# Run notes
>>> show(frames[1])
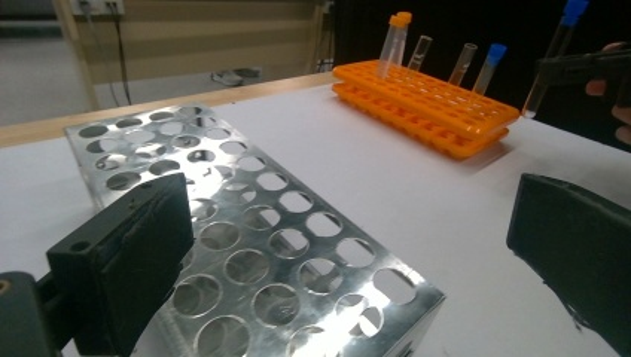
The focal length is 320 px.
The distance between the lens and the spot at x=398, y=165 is 36.8 cm.
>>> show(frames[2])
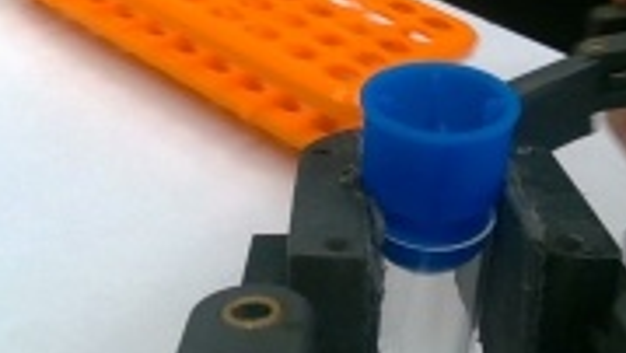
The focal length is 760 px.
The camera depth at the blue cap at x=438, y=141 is 8.5 cm.
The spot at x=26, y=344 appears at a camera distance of 24.5 cm.
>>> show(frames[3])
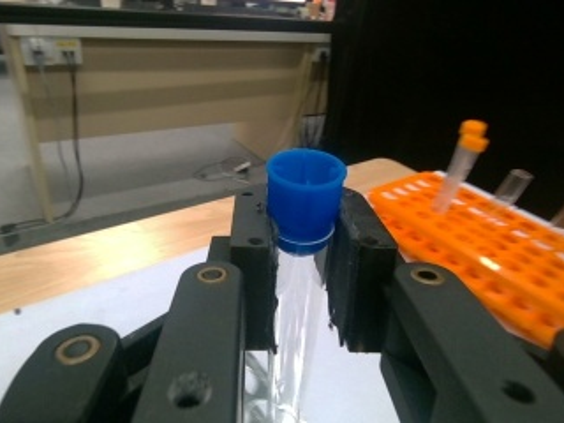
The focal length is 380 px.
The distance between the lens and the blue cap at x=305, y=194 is 8.6 cm.
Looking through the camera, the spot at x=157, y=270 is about 34.0 cm away.
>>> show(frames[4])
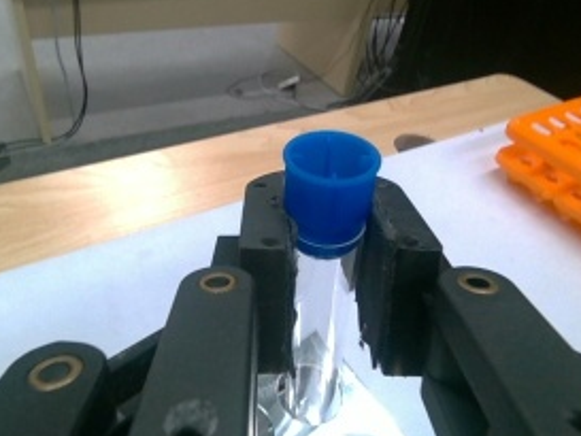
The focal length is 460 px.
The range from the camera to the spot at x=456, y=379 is 7.3 cm.
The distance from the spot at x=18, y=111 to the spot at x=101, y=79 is 33.1 cm.
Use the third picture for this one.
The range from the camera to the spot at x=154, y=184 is 177.6 cm.
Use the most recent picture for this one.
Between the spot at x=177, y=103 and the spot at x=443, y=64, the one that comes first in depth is the spot at x=443, y=64.
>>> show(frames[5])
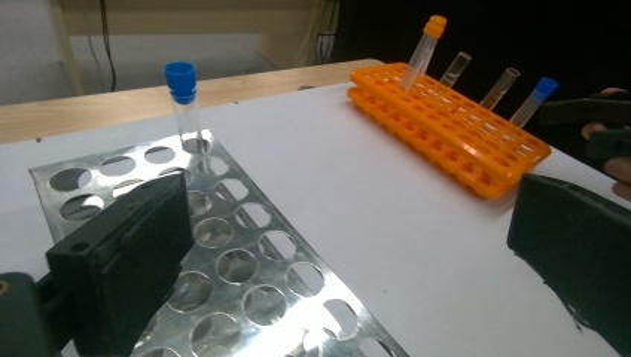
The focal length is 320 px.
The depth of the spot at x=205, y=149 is 20.9 cm.
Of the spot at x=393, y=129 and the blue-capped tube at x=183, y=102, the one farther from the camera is the spot at x=393, y=129.
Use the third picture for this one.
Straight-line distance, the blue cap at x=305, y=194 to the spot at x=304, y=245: 1.4 cm.
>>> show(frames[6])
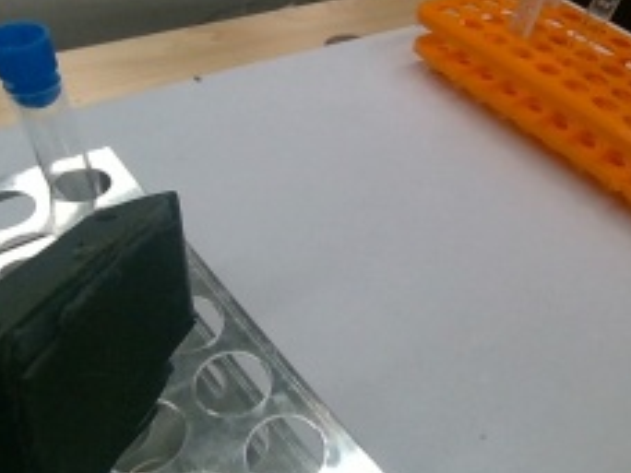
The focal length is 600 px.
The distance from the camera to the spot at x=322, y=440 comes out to 15.1 cm.
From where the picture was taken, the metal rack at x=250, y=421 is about 15.3 cm away.
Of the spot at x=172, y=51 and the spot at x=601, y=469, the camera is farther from the spot at x=172, y=51.
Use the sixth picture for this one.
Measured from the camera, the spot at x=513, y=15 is 38.1 cm away.
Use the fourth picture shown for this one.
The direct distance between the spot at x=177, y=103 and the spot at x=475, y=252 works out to 154.8 cm.
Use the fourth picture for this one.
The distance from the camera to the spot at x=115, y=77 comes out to 175.9 cm.
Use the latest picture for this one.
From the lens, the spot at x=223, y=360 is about 16.5 cm away.
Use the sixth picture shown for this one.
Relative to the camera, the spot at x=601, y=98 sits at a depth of 33.4 cm.
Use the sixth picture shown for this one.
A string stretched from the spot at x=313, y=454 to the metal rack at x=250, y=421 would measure 1.8 cm.
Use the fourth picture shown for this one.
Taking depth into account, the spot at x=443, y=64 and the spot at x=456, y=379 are 144.3 cm apart.
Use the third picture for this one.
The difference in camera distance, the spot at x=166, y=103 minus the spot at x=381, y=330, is 139.7 cm.
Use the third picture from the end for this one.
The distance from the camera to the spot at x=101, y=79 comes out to 173.0 cm.
